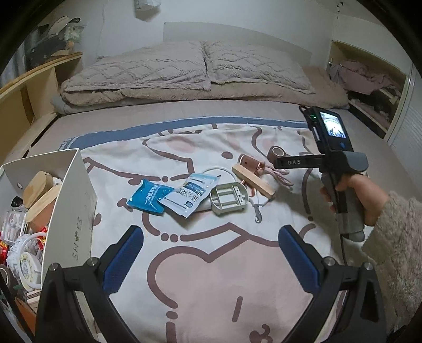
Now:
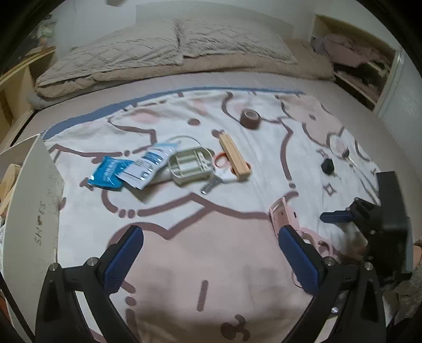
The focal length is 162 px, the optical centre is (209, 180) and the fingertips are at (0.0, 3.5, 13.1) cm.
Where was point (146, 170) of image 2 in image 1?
[189, 199]
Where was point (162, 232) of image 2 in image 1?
[204, 256]
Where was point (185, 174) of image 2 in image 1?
[224, 205]
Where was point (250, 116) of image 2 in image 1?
[276, 153]
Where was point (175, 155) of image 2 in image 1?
[215, 187]
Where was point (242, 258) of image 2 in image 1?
[270, 278]
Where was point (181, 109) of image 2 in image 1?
[215, 141]
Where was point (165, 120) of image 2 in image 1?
[200, 150]
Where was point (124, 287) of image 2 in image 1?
[166, 302]
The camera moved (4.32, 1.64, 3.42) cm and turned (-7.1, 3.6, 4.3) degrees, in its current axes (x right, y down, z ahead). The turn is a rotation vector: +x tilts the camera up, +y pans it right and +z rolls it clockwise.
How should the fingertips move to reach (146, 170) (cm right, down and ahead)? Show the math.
Same point in image 1: (189, 199)
Lens distortion: too large to triangulate
Depth by eye ≈ 21.0 cm
Right of the camera ≈ -8.7 cm
Down from the camera ≈ -1.3 cm
From the fingertips = (right, down, depth) - fingertips = (-8.7, -1.3, 21.0) - (0.0, 3.5, 13.1) = (-8.7, -4.8, 7.9) cm
Between the fingers? no
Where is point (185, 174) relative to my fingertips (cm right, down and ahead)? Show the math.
Same point in image 1: (224, 205)
Lens distortion: small
Without the rotation = (224, 205) rotated by (7.1, -3.6, -4.3) degrees = (215, 184)
Shift in x = 215 - 185 = 30 px
Pixels from centre = 215 - 209 = 6 px
Depth = (focal length · move right - pixels from centre · move ahead) / shift = (162 · 4.32 - 6 · 3.42) / 30 = (699.84 - 20.52) / 30 = 679.32 / 30 = 22.6 cm
Right of the camera = (x - centre x) · depth / focal length = (185 - 209) · 22.6 / 162 = -3.3 cm
Down from the camera = (y - centre y) · depth / focal length = (174 - 180) · 22.6 / 162 = -0.8 cm
From the fingertips = (right, down, depth) - fingertips = (-3.3, -0.8, 22.6) - (0.0, 3.5, 13.1) = (-3.3, -4.3, 9.5) cm
Between the fingers? no
